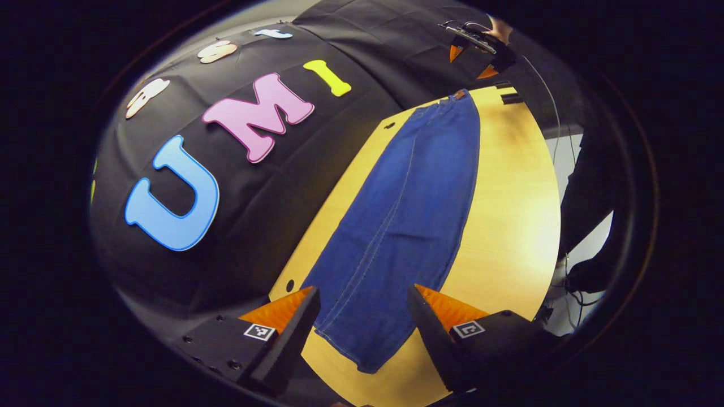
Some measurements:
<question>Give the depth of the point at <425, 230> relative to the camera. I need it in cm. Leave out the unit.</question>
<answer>32</answer>
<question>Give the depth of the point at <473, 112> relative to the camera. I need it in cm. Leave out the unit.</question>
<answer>40</answer>
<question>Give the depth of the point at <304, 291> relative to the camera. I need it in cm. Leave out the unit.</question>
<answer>13</answer>
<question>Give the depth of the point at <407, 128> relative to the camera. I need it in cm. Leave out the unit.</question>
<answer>59</answer>
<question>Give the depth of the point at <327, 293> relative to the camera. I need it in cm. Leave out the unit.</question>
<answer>39</answer>
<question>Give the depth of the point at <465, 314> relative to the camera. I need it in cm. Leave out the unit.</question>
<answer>8</answer>
